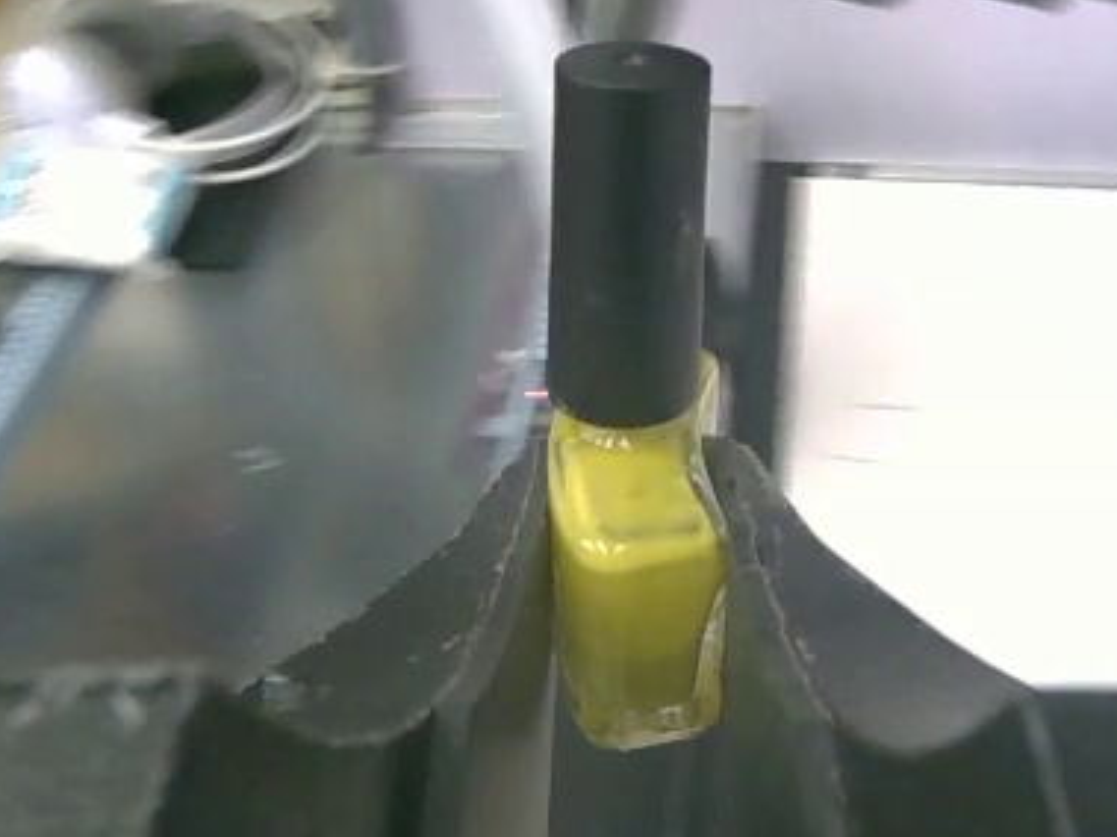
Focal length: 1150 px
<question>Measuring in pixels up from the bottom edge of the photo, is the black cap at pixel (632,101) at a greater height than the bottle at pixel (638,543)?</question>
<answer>Yes</answer>
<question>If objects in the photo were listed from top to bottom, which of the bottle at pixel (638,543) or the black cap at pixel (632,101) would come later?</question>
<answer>The bottle</answer>
